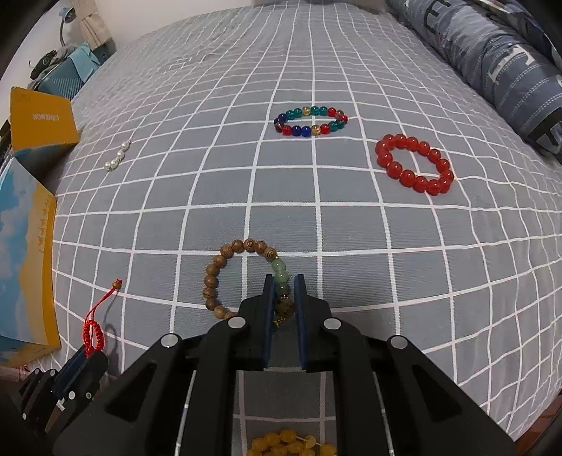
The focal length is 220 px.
Prompt: Tell me the distance from the viewpoint to the point at x=161, y=258. I need it in cm. A rough figure will do. Say it as you would aloud.
Response: fourteen centimetres

Prompt: Tell me: the point at x=227, y=143 or the point at x=271, y=83, which is nearer the camera?
Response: the point at x=227, y=143

Prompt: nearer the camera? the point at x=132, y=296 or the point at x=325, y=402
Response: the point at x=325, y=402

Prompt: The point at x=168, y=323 is less than 30 centimetres from camera, true?
Response: yes

Prompt: Compute the depth of the point at x=337, y=86 in camera coordinates. I need it in cm. A rough figure will do. Say it as you would aloud.
Response: twenty-five centimetres

Prompt: What distance is there between the point at x=161, y=258 and the point at x=271, y=83? I need it in cm. A rough figure will do. Say it as you would aloud.
Response: twenty-seven centimetres

